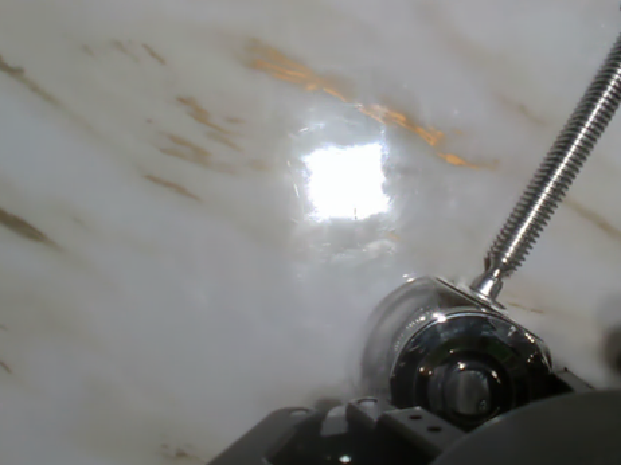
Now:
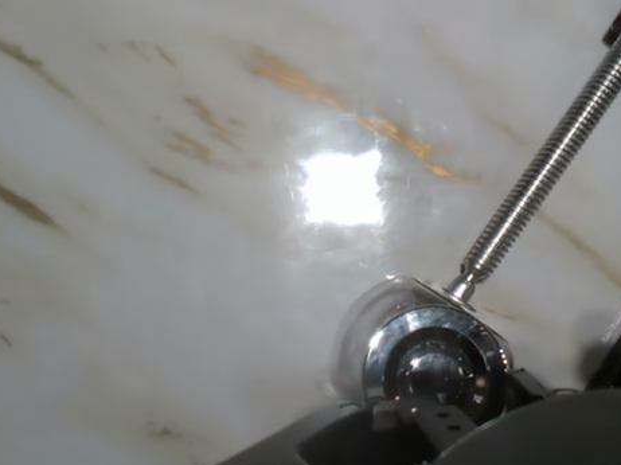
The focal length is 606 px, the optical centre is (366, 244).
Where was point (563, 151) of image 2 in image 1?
[589, 129]
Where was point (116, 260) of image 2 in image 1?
[115, 275]
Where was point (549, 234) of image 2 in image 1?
[574, 219]
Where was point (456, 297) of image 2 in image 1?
[483, 295]
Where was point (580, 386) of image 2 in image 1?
[618, 383]
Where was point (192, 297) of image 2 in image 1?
[199, 310]
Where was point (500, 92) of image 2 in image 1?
[514, 70]
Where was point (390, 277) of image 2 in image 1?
[410, 279]
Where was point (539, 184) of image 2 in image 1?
[565, 167]
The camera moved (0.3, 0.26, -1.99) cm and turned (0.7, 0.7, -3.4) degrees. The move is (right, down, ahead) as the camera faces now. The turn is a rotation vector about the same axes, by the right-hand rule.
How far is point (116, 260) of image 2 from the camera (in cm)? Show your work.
Same point in image 1: (115, 275)
Lens distortion: small
With the camera's turn undone = (115, 275) rotated by (-0.7, -0.7, 3.4) degrees = (105, 267)
Disparity in x = 105 − 116 = -11 px
Pixels from centre = 105 − 366 = -261 px
Depth = (focal length × move right − pixels from centre × move ahead) ÷ disparity = (606 × 0.3 − (-261) × (-1.99)) ÷ (-11) = (181.8 − 519.39) ÷ (-11) = -337.59 ÷ (-11) = 30.7 cm
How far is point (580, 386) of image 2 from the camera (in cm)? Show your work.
Same point in image 1: (618, 383)
Lens distortion: small
With the camera's turn undone = (618, 383) rotated by (-0.7, -0.7, 3.4) degrees = (601, 405)
Disparity in x = 601 − 580 = 21 px
Pixels from centre = 601 − 366 = 235 px
Depth = (focal length × move right − pixels from centre × move ahead) ÷ disparity = (606 × 0.3 − 235 × (-1.99)) ÷ 21 = (181.8 − (-467.65)) ÷ 21 = 649.45 ÷ 21 = 30.9 cm
